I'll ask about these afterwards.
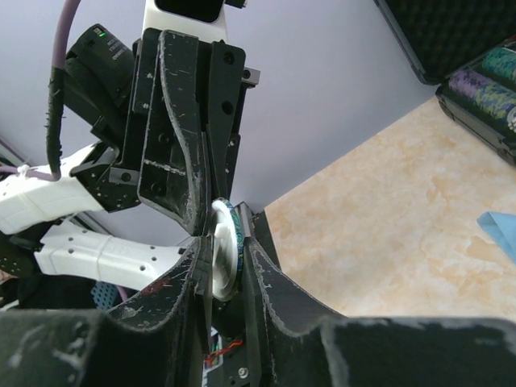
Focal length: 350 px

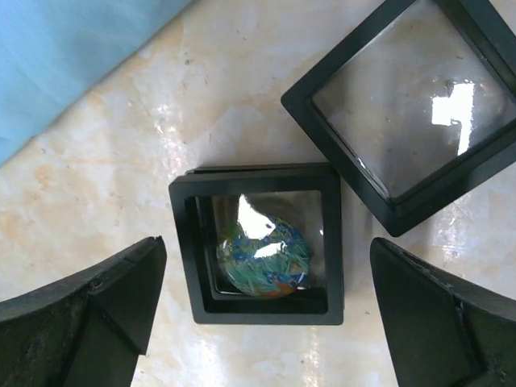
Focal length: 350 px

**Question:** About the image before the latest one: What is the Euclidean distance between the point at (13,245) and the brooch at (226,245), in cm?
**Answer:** 41.9 cm

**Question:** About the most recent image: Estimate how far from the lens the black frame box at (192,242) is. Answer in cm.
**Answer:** 16.0 cm or so.

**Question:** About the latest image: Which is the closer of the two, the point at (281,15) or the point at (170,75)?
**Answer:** The closer one is the point at (281,15).

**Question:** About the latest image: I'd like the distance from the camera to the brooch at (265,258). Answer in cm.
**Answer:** That's 15.3 cm.

